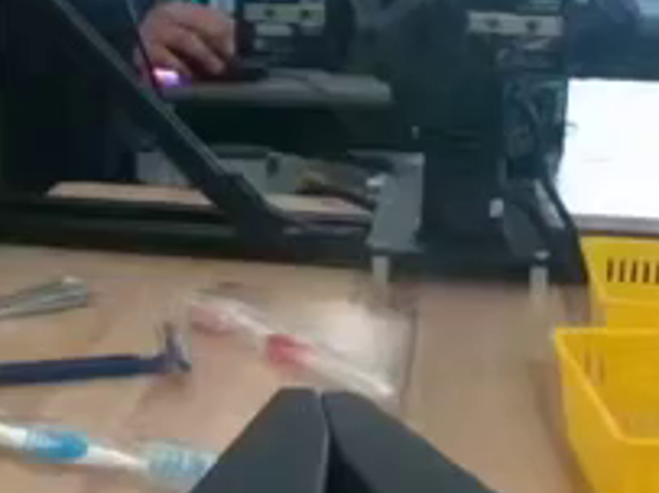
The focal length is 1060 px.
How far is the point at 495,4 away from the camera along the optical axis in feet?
1.881

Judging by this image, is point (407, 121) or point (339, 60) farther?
point (407, 121)

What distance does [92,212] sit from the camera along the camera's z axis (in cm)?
80.7

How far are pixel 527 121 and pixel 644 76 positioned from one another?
1.345 ft

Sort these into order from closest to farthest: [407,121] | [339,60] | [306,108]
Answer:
1. [339,60]
2. [407,121]
3. [306,108]

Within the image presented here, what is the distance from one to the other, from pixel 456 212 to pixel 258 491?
2.205ft

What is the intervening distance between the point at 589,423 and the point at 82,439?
0.739ft

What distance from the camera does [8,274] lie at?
0.718 metres

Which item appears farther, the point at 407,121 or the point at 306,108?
the point at 306,108

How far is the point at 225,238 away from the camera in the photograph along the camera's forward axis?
0.765 metres

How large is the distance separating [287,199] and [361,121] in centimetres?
18.7

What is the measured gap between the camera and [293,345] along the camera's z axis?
0.621 meters

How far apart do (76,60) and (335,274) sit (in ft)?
0.775

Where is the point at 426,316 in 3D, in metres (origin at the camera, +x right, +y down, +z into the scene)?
(0.059, 0.044, 0.676)

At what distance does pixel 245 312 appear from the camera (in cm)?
66.6

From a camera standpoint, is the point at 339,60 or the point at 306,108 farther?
the point at 306,108

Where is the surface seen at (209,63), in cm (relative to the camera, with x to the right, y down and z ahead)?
(-12.8, -19.2, 110.0)

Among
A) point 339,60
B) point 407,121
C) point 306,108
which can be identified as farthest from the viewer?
point 306,108

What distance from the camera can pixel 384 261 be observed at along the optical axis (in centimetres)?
73.2

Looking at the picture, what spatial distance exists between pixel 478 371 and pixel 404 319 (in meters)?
0.082

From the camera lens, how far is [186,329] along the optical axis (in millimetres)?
637

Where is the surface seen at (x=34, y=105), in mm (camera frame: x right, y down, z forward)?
(-234, -111, 817)

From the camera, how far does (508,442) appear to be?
1.713ft
